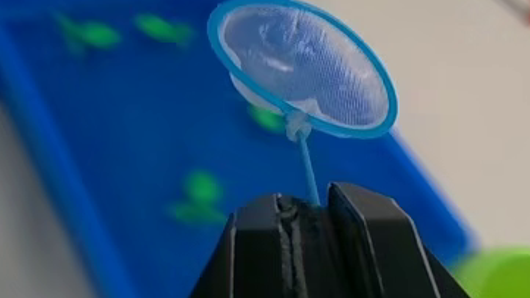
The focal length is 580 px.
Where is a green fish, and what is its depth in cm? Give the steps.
Position in the image: (163, 31)
Edges: (133, 21), (190, 37)
Apparent size = √((190 − 133)² + (37 − 21)²) = 59 px
Physical size ≈ 3.6 cm
Distance from the camera = focal length × physical size ÷ apparent size = 580 × 3.6 ÷ 59 = 35.4 cm
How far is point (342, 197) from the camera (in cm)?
8.1
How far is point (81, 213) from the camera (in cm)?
23.8
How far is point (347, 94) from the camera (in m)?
0.214
